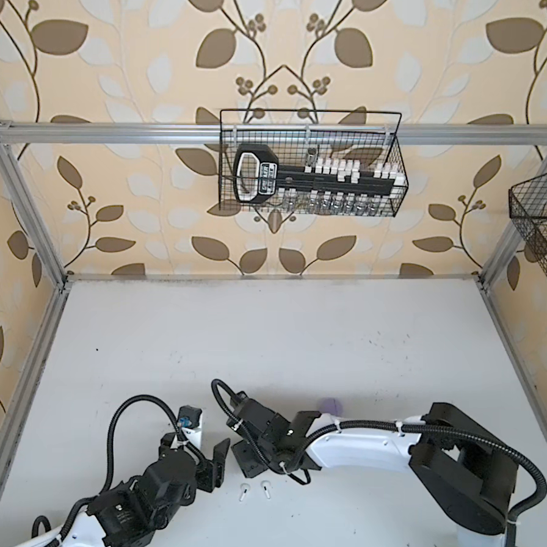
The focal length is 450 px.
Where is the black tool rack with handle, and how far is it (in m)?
(258, 175), 0.847 m
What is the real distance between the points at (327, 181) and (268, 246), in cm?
36.7
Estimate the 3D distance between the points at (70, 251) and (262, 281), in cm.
52.3
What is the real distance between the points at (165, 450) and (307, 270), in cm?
75.1
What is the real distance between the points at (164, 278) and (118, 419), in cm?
58.4
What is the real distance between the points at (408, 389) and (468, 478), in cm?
54.5
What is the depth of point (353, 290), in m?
1.216
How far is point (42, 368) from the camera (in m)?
1.078
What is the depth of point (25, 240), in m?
1.124
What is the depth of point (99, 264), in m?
1.233
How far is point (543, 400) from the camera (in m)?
1.041
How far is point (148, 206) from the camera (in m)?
1.086
